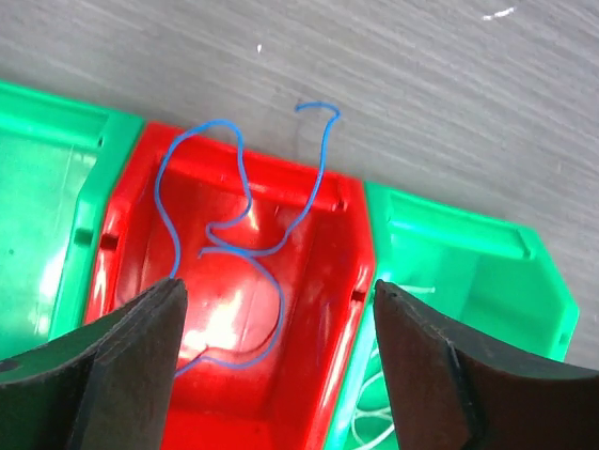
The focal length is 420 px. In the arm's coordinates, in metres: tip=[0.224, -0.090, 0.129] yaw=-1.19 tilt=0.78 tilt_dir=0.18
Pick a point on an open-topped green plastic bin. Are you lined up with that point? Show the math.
Open-topped green plastic bin: at (34, 158)
Spot straight below the gripper: (245, 250)
Error right in the image ≈ -0.115 m
Error up in the image ≈ 0.054 m
Image right, in the arm's axes = (cos(yaw), sin(yaw)) = (cos(-1.19), sin(-1.19)) = (0.372, -0.928)
Image up, in the arm's axes = (-sin(yaw), cos(yaw)) = (0.928, 0.372)
Move = error right · image right + error up · image up = -0.115 · (0.372, -0.928) + 0.054 · (0.928, 0.372) = (0.007, 0.127) m
Target = tip + move = (0.224, -0.090) + (0.007, 0.127) = (0.231, 0.037) m
Distance to move = √(0.007² + 0.127²) = 0.127 m
Lined up (within 0.02 m)? 0.127 ≥ 0.02, so no
